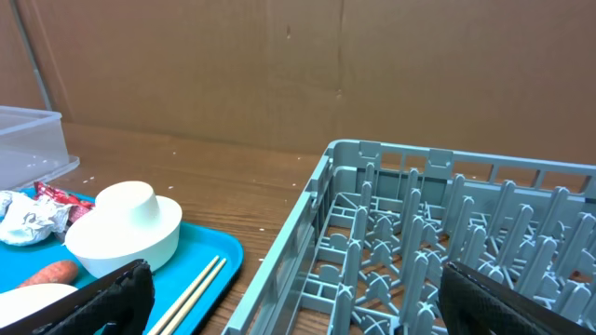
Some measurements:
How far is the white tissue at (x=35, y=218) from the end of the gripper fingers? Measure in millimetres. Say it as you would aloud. four hundred twenty-one millimetres
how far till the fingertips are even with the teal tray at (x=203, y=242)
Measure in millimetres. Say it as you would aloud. two hundred forty millimetres
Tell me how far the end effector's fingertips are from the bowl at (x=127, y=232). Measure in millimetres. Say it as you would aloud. two hundred eighty-eight millimetres
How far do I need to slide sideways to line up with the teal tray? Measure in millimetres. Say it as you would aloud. one hundred twenty millimetres to the left
